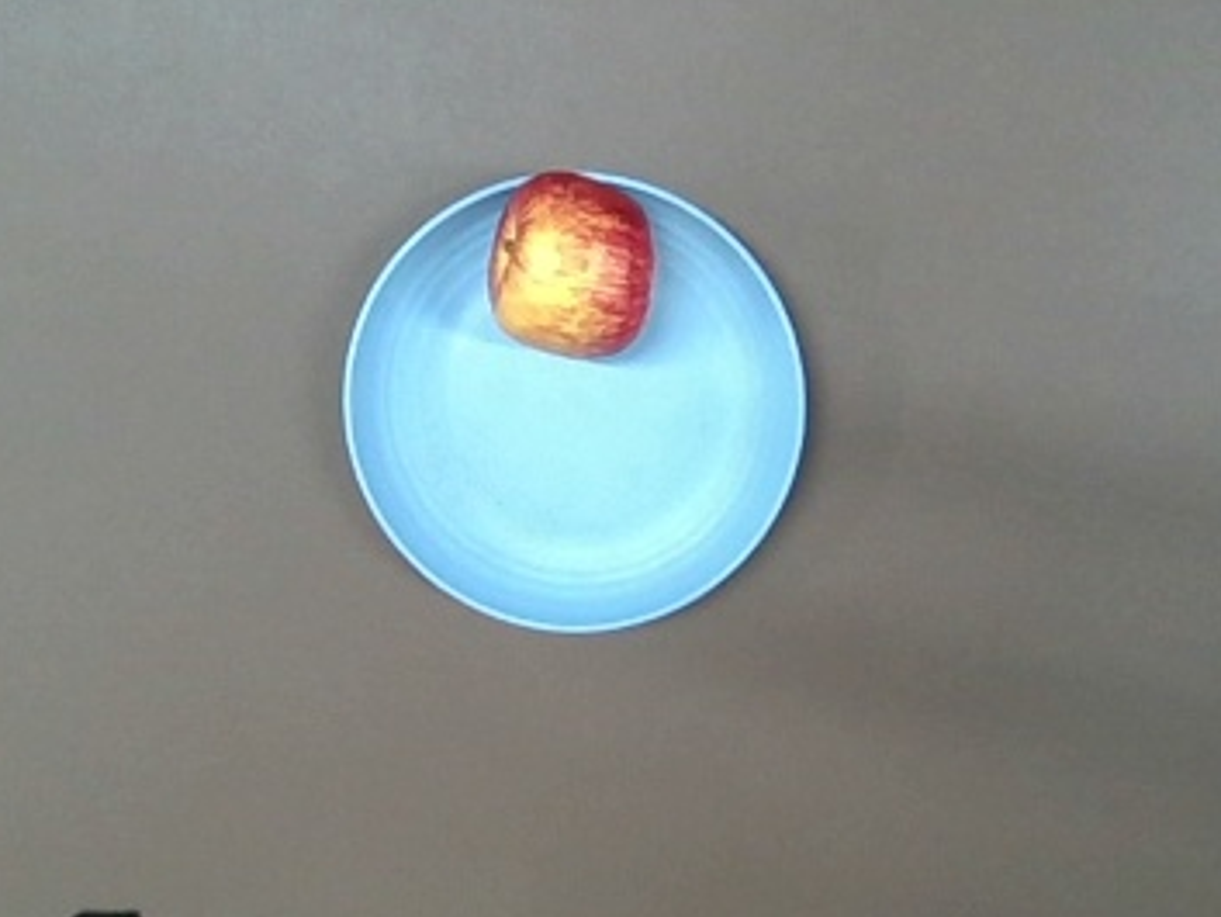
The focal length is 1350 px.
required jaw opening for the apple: 64 mm.
